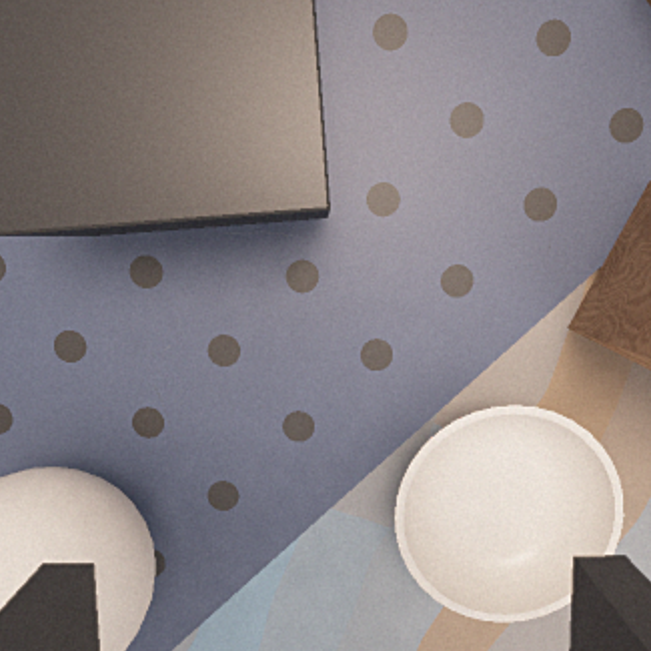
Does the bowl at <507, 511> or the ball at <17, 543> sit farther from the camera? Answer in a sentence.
My answer is the bowl.
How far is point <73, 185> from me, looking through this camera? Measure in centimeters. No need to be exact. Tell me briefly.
Around 15 cm.
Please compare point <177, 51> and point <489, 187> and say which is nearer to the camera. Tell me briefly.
Point <177, 51>, I think.
